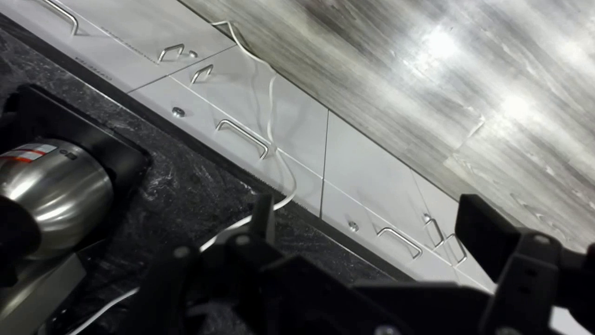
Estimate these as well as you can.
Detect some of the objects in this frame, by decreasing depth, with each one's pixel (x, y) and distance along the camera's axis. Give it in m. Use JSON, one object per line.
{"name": "white cabinet", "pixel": [442, 208], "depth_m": 1.276}
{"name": "white cabinet", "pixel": [358, 166], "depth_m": 1.061}
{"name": "white cabinet", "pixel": [232, 82], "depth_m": 0.951}
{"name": "white cabinet", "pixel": [168, 37], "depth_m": 0.930}
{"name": "white cabinet", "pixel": [380, 236], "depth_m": 0.746}
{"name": "white cabinet", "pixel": [179, 105], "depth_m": 0.649}
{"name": "white cabinet", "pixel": [62, 28], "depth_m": 0.606}

